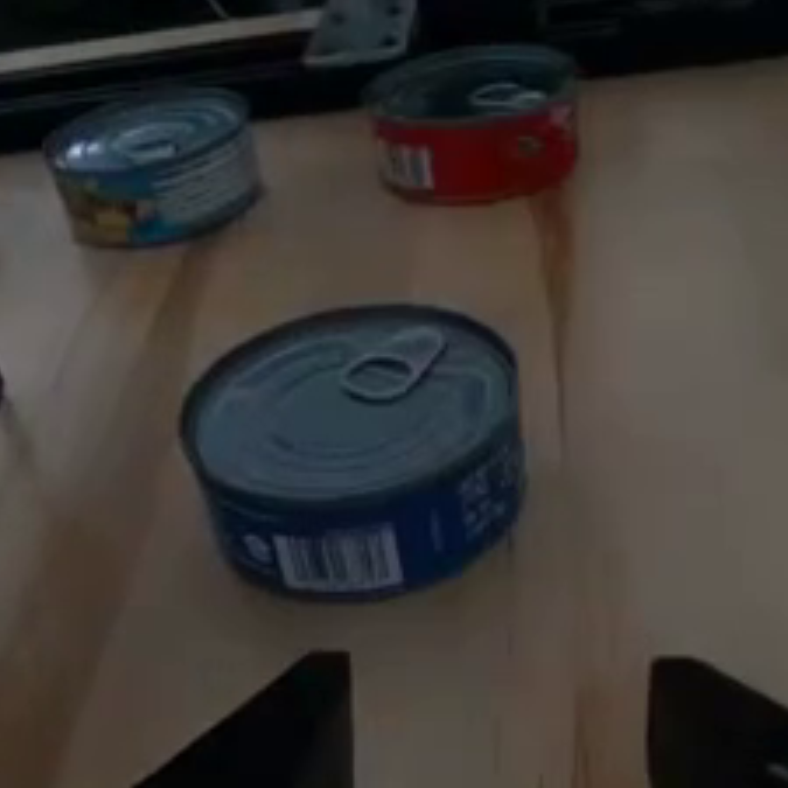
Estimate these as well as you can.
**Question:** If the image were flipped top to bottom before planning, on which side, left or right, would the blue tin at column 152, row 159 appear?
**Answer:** left

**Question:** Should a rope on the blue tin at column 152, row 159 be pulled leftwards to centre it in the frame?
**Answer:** no

